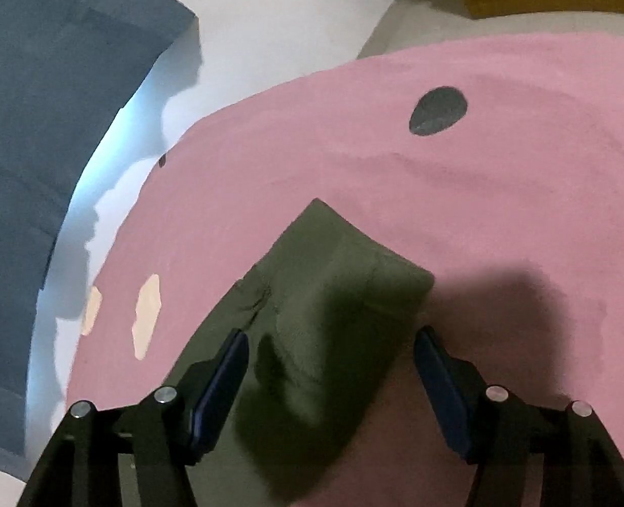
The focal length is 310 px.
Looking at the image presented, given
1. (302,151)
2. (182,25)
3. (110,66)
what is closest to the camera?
(302,151)

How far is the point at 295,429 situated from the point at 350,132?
156 mm

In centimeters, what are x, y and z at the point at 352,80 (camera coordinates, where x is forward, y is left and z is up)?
(19.8, -2.7, 12.2)

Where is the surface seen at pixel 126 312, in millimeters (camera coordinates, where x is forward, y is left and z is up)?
(355, 243, -76)

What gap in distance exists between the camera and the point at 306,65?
1041 millimetres

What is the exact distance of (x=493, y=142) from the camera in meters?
0.104

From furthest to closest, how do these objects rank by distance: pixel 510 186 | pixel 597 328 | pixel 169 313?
pixel 169 313
pixel 510 186
pixel 597 328

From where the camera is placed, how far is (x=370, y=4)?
1180mm

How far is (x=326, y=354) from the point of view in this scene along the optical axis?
12.0cm

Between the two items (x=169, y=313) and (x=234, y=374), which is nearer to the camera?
(x=234, y=374)

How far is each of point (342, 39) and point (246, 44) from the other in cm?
47.9

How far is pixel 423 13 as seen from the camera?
120.4cm

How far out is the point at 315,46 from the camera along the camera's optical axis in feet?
3.446

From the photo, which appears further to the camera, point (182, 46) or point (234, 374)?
point (182, 46)

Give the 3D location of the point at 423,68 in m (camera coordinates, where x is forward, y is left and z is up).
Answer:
(0.153, -0.063, 0.109)

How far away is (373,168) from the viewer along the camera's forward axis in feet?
0.480

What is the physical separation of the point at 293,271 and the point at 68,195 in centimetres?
74.8

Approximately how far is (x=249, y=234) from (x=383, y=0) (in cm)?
172.2

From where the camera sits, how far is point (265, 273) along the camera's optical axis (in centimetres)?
16.6

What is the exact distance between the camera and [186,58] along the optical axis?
0.765 metres

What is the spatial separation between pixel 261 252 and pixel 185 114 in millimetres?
823

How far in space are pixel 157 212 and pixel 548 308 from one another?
17.81 inches

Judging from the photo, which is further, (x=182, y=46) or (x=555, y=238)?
(x=182, y=46)
